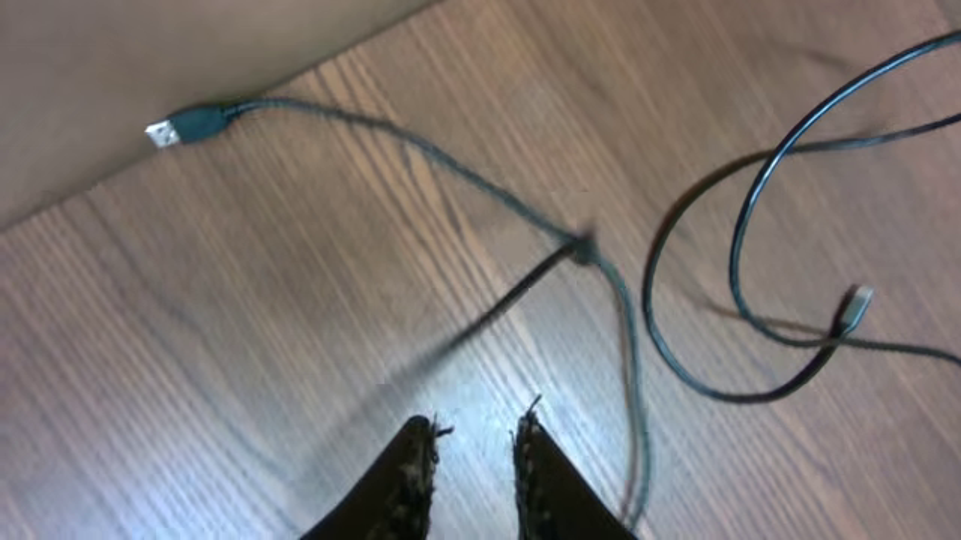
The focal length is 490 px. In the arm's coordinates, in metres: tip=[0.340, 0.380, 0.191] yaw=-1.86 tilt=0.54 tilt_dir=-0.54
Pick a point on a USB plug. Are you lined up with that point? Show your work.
USB plug: at (171, 131)
Going straight down, the gripper lands at: (429, 349)
Error right in the image ≈ -0.145 m
Error up in the image ≈ 0.121 m
Image right, in the arm's axes = (cos(yaw), sin(yaw)) = (cos(-1.86), sin(-1.86)) = (-0.285, -0.958)
Image up, in the arm's axes = (-sin(yaw), cos(yaw)) = (0.958, -0.285)
Move = error right * image right + error up * image up = -0.145 * (-0.285, -0.958) + 0.121 * (0.958, -0.285) = (0.157, 0.104) m
Target = tip + move = (0.340, 0.380) + (0.157, 0.104) = (0.497, 0.484) m
Length of the move = sqrt(0.157^2 + 0.104^2) = 0.188 m
Lined up (within 0.02 m)? 0.188 >= 0.02, so no
